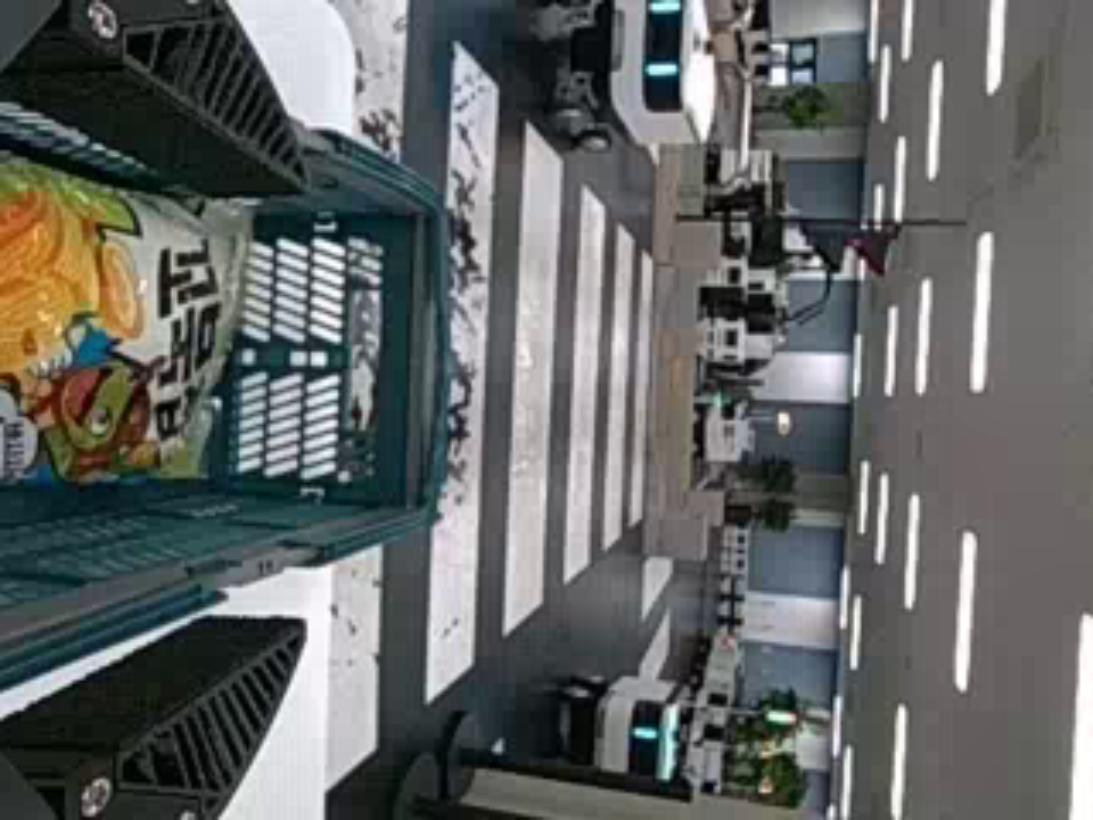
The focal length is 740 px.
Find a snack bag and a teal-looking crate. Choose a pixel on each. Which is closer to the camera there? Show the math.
Snack bag: pixel (104, 271), depth ≈ 33.5 cm
Teal-looking crate: pixel (339, 462), depth ≈ 48.2 cm
Compare the depths: 33.5 < 48.2
Closer: snack bag
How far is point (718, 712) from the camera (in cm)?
935.0
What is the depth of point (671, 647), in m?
8.915
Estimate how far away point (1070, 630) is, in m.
3.869
